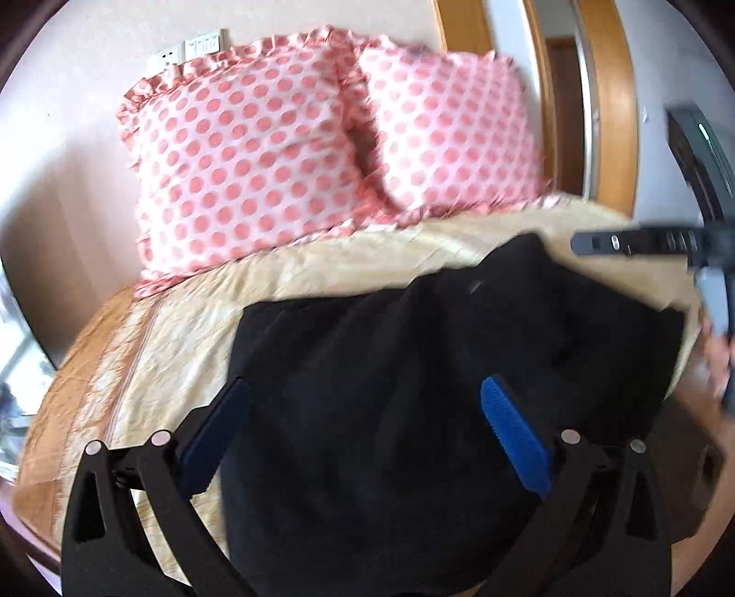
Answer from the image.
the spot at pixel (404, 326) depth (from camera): 23.1 centimetres.
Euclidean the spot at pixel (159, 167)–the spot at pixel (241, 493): 52.8 centimetres.
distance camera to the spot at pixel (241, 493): 12.9 centimetres.
